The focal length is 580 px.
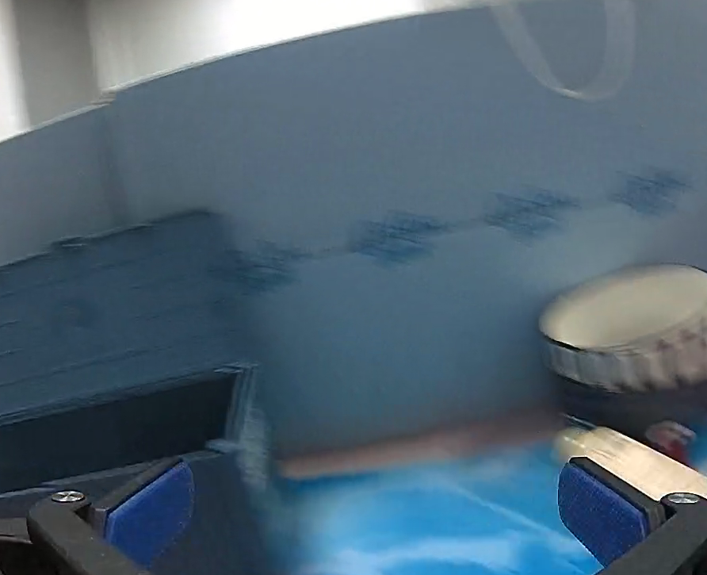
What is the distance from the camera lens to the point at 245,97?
1.158 ft

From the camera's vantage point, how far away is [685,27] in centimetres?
33.3

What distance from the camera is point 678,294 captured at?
0.313m

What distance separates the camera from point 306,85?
0.351 metres

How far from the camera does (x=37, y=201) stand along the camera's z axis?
1.279ft

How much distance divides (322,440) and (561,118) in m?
0.268

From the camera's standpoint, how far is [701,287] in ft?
0.990

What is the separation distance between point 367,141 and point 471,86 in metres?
0.074

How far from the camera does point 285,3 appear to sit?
367.9 cm

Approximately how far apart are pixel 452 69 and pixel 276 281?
0.567 ft

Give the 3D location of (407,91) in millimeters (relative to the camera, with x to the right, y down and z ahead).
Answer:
(32, -121, 350)

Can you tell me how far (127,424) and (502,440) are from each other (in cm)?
23.4

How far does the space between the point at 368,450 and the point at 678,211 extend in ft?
0.884

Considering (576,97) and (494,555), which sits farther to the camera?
(576,97)

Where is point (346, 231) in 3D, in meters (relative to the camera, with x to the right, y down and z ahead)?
(-0.004, -0.034, 0.367)

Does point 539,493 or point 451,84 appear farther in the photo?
point 451,84

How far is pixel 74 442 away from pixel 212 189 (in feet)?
0.588

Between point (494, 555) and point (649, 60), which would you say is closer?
point (494, 555)

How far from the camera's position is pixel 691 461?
0.282 meters

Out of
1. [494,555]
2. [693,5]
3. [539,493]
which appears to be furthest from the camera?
[693,5]

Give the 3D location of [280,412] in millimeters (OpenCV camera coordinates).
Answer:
(-50, 84, 395)

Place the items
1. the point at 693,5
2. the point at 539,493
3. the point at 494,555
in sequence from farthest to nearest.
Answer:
1. the point at 693,5
2. the point at 539,493
3. the point at 494,555

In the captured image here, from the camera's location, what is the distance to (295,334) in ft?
1.252
